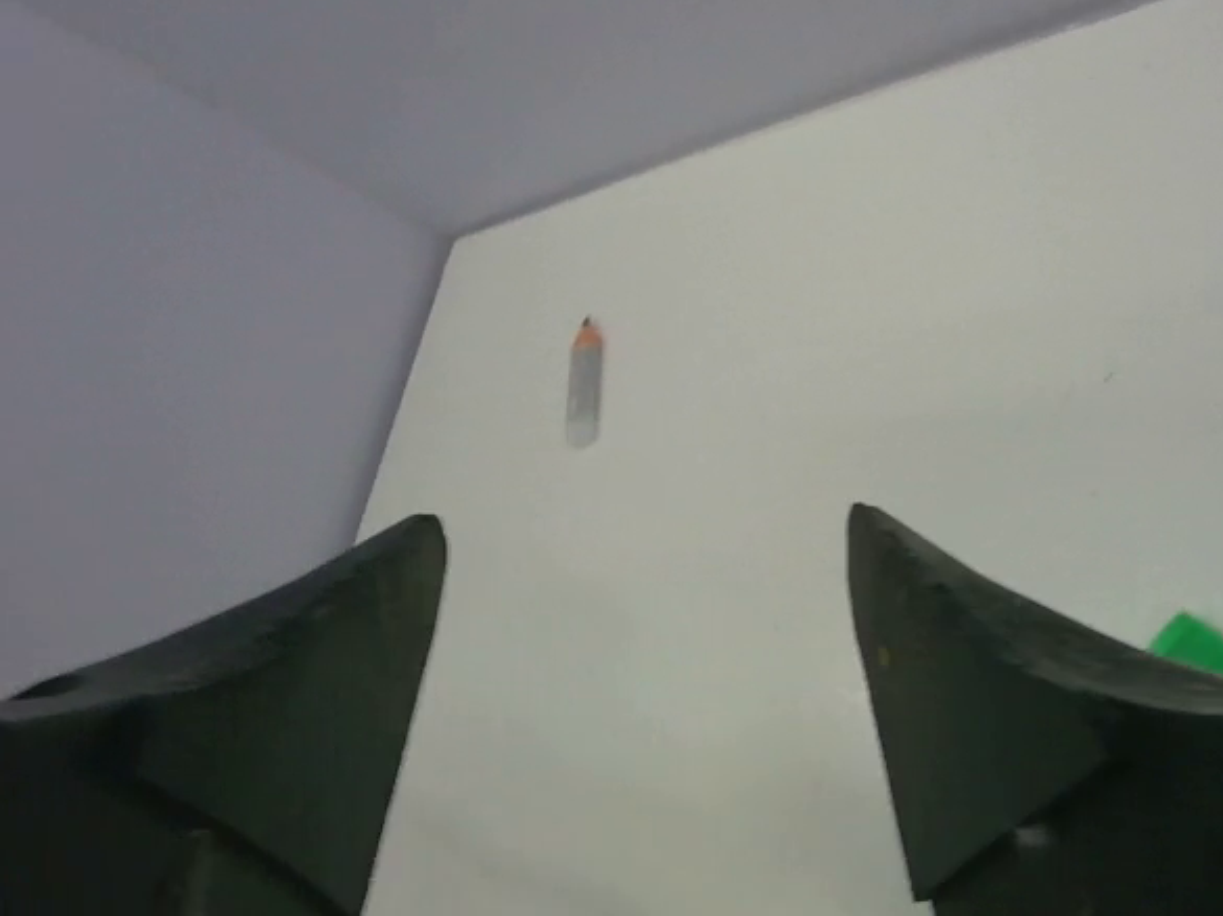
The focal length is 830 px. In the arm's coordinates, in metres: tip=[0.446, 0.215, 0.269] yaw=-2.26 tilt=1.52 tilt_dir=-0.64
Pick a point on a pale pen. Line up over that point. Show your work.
Pale pen: at (584, 381)
Where the gripper would land: (1116, 754)
Gap right in the picture: about -0.268 m
Gap up in the picture: about 0.297 m
Picture right, in the arm's axes = (cos(yaw), sin(yaw)) = (cos(-2.26), sin(-2.26)) = (-0.636, -0.772)
Picture up, in the arm's axes = (-sin(yaw), cos(yaw)) = (0.772, -0.636)
Move = gap right * picture right + gap up * picture up = -0.268 * (-0.636, -0.772) + 0.297 * (0.772, -0.636) = (0.400, 0.018) m
New position = tip + move = (0.446, 0.215) + (0.400, 0.018) = (0.846, 0.233) m
Distance to move = sqrt(0.400^2 + 0.018^2) = 0.400 m
Lined up already (within 0.02 m)? 0.400 >= 0.02, so no
